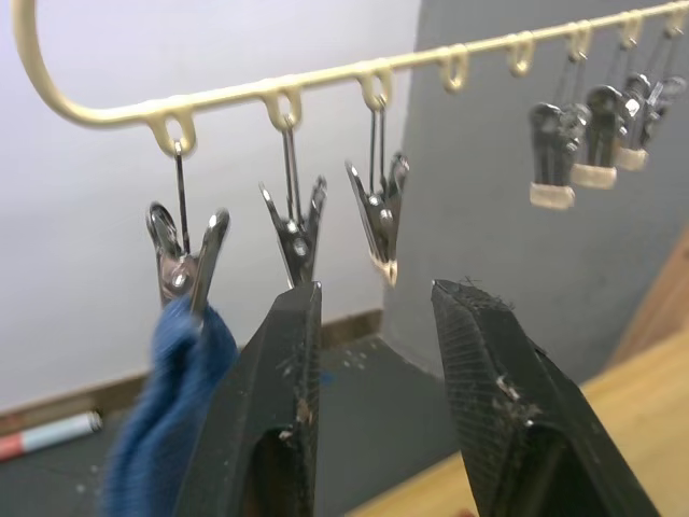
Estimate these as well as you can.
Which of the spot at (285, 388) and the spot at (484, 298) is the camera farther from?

The spot at (484, 298)

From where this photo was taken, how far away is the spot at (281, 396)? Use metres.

About 0.063 m

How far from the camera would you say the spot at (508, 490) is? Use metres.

About 0.066 m

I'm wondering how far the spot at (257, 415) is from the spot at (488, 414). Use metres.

About 0.036 m

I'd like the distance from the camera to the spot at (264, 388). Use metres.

About 0.064 m

